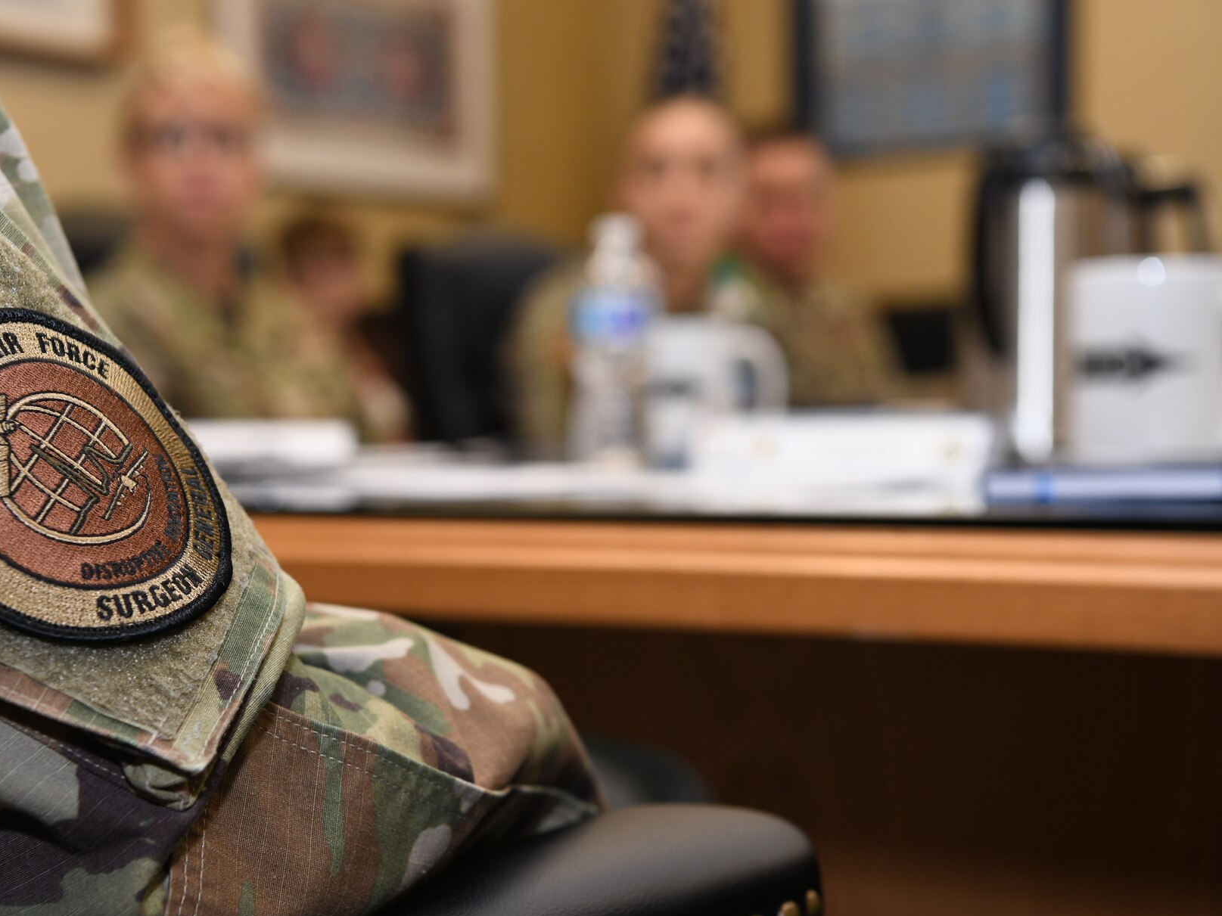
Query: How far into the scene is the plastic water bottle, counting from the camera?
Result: The plastic water bottle appears at a camera distance of 1.77 m.
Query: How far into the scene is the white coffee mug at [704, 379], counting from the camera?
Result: The white coffee mug at [704, 379] appears at a camera distance of 1.68 m.
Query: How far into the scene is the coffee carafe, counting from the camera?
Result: The coffee carafe appears at a camera distance of 1.66 m.
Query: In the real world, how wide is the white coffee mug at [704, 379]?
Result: The width of the white coffee mug at [704, 379] is 0.12 m.
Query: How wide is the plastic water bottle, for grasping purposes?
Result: The span of the plastic water bottle from edge to edge is 0.06 m.
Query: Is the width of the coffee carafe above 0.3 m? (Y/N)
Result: N
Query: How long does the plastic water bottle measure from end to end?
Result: Lengthwise, the plastic water bottle comes in at around 0.21 m.
